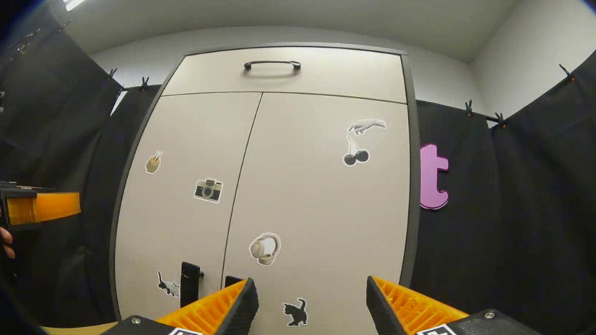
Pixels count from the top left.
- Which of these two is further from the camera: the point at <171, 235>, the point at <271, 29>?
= point at <271, 29>
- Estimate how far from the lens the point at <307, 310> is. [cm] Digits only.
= 26.9
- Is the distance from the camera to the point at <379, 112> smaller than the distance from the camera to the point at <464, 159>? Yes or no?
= yes
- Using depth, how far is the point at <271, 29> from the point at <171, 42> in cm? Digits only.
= 90.1
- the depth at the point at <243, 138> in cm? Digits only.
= 36.5
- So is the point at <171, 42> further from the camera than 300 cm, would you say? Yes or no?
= no
